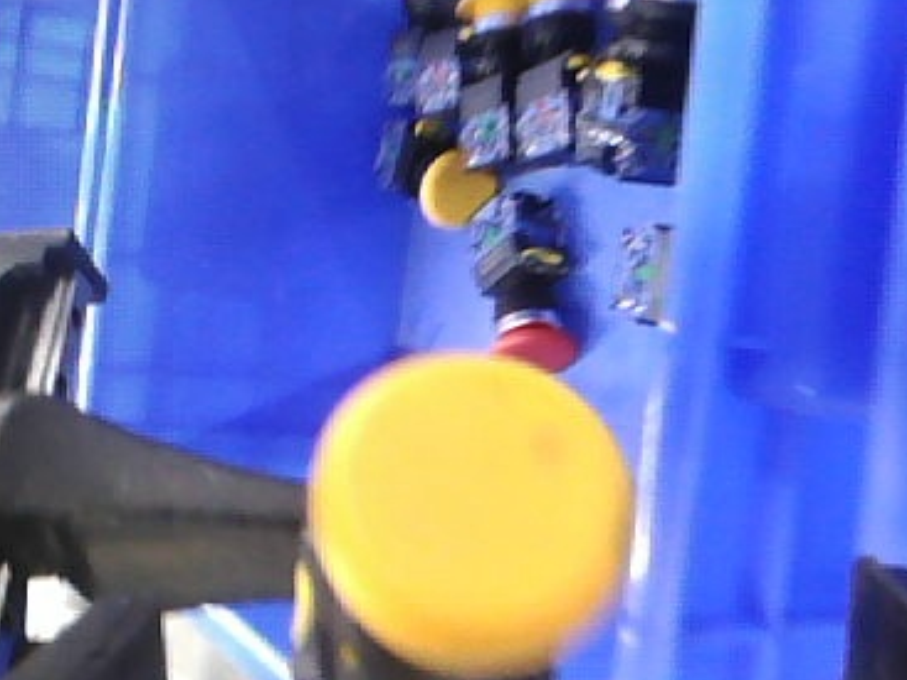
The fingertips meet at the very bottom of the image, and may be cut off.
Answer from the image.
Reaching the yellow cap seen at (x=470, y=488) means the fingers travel 0 cm left, 0 cm up and 3 cm forward.
